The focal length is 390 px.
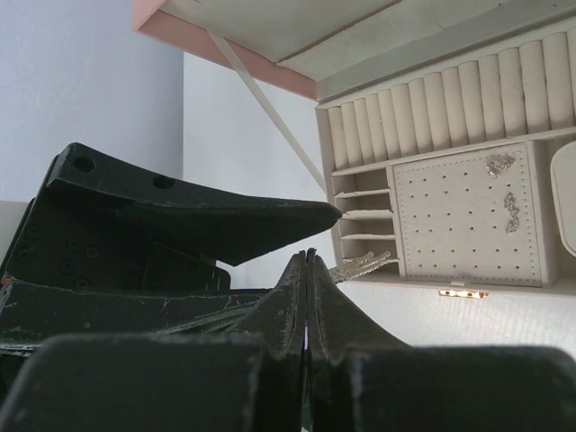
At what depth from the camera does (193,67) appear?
640 millimetres

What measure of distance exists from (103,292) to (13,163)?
563mm

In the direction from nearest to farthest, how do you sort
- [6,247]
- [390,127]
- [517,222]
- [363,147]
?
[6,247] < [517,222] < [390,127] < [363,147]

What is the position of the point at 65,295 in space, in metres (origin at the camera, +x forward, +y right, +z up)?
(0.142, -0.079, -0.028)

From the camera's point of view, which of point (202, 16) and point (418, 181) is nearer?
point (202, 16)

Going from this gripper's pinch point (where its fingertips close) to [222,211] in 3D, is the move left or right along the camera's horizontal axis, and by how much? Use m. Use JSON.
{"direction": "left", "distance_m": 0.036}

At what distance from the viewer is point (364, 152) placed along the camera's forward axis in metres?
0.34

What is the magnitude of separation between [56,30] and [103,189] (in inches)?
21.74

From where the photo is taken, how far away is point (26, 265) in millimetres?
153

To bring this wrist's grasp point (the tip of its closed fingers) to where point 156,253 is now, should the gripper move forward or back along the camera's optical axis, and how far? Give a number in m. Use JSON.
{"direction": "forward", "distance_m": 0.042}

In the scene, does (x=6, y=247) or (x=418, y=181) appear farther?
(x=418, y=181)

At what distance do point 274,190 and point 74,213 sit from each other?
379 millimetres

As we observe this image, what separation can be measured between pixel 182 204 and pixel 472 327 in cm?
31.2

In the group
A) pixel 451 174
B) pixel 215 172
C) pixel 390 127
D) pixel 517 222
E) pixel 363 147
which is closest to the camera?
pixel 517 222

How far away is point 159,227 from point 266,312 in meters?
0.11

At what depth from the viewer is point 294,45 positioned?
29.6 centimetres

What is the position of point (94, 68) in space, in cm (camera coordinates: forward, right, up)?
(62.4, -30.2, 23.2)

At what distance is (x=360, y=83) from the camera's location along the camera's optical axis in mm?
322

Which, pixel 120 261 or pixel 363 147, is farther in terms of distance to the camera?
pixel 363 147

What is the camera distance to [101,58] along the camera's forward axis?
62.6cm

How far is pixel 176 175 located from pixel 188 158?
3.37 inches

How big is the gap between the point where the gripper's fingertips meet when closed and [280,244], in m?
0.05

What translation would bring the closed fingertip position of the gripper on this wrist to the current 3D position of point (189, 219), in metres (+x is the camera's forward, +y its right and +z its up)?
(0.028, -0.051, 0.015)

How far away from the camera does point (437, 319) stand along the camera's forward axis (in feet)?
1.27

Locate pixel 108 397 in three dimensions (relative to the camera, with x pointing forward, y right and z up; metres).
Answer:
(0.031, -0.014, -0.014)

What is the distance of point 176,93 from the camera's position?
0.72 m

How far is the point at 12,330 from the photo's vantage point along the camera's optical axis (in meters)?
0.13
